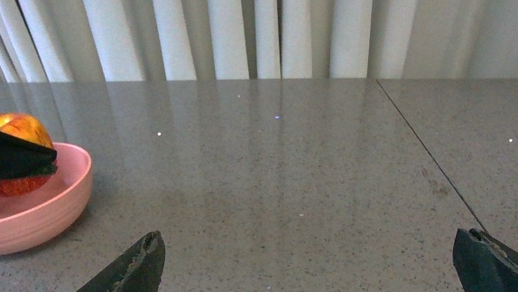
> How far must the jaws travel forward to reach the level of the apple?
197 millimetres
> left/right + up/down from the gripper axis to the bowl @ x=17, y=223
left 200 millimetres, down 109 millimetres
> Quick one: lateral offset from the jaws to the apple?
left 218 millimetres
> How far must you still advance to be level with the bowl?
133 millimetres
